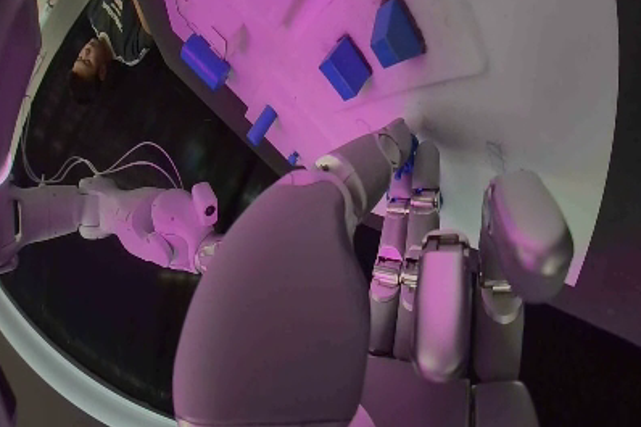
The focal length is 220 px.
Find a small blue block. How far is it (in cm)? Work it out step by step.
Position in the image: (345, 66)
Edge pixels: (332, 50), (360, 86)
Apparent size = sqrt((360 - 332)**2 + (86 - 50)**2) = 46 px
True size ~ 2.1 cm
Depth = focal length * true size / apparent size = 220 * 2.1 / 46 = 10.0 cm
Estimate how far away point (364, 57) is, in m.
0.10
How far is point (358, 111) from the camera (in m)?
0.16
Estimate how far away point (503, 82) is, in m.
0.07
